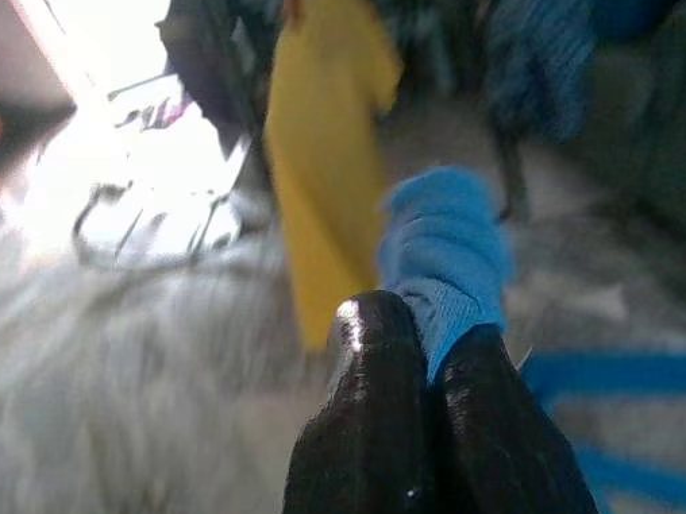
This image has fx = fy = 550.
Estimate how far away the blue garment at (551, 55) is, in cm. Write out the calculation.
True size ≈ 14.2 cm
Edge pixels: (489, 52), (591, 58)
Size in pixels = sqrt((591 - 489)^2 + (58 - 52)^2) = 102 px
Depth = focal length * true size / size in pixels = 550 * 14.2 / 102 = 76.6 cm
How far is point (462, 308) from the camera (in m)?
0.09
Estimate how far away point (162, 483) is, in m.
1.06
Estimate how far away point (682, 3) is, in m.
0.97
